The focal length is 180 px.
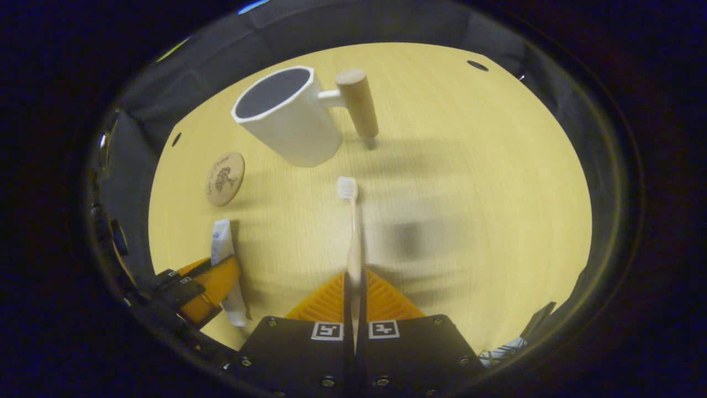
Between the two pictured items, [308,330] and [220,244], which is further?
[220,244]

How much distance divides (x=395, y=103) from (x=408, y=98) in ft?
0.08

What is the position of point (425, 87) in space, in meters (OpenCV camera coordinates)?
(0.104, -0.195, 0.193)

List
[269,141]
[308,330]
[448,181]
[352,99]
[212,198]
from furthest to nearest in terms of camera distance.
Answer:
[212,198]
[448,181]
[269,141]
[352,99]
[308,330]

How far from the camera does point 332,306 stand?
9.1 cm

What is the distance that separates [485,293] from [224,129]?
497 millimetres

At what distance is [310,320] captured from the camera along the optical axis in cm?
7.4

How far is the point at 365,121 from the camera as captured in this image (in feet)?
0.43

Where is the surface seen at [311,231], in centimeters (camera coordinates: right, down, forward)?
(-4.5, 3.4, 17.8)

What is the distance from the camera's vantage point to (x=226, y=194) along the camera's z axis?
0.668 feet

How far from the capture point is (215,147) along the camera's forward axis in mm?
238

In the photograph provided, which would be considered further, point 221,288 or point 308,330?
point 221,288

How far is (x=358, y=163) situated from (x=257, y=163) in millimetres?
137

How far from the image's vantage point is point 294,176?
0.636ft

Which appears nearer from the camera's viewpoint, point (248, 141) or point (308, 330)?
point (308, 330)

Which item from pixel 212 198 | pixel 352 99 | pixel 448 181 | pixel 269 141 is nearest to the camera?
pixel 352 99

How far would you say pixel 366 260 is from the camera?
16.4 cm

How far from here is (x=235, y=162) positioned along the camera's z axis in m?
0.21

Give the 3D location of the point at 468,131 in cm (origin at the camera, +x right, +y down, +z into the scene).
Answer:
(14.2, -10.1, 17.0)

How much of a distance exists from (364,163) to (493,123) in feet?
0.66

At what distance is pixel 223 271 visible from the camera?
0.448 ft

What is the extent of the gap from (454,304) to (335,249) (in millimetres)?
148

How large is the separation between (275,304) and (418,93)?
0.37 meters
